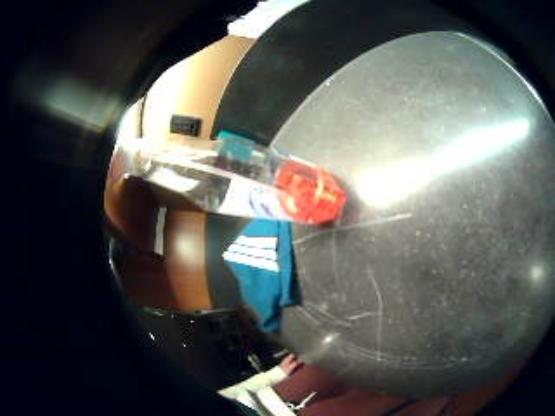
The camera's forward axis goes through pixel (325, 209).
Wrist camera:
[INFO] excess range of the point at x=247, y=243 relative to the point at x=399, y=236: 22.4 centimetres
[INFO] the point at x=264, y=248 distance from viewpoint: 29.2 centimetres
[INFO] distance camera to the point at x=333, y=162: 18.8 centimetres
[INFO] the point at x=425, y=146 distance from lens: 10.2 centimetres
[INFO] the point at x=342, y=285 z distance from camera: 14.9 centimetres
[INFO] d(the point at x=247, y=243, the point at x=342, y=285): 29.7 centimetres
